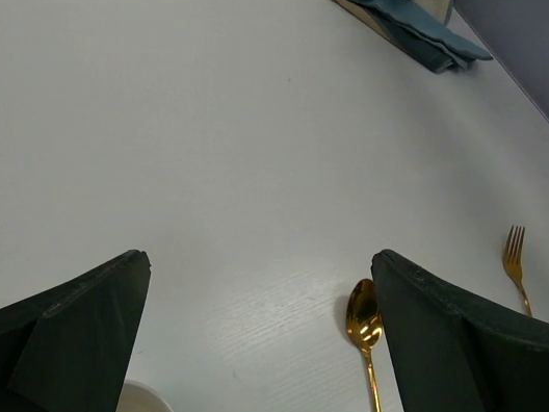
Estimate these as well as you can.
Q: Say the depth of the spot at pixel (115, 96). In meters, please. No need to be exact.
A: Around 0.45 m.
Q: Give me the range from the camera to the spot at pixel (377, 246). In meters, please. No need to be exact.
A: Maybe 0.46 m.
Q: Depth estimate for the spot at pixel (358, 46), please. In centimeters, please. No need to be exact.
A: About 64 cm.
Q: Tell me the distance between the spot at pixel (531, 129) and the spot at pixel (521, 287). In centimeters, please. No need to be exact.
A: Roughly 32 cm in a straight line.
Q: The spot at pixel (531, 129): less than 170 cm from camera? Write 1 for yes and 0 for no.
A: 1
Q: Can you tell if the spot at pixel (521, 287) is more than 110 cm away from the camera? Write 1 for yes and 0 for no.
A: 0
